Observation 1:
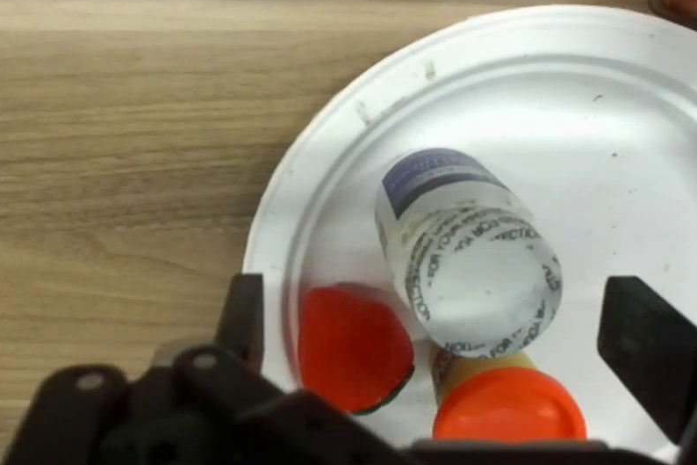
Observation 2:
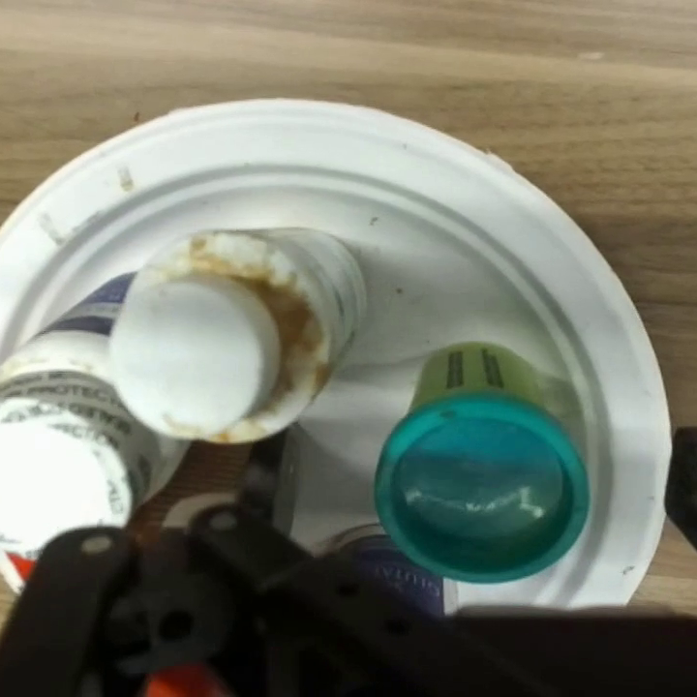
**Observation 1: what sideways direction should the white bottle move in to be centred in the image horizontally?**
left

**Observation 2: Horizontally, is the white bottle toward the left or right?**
left

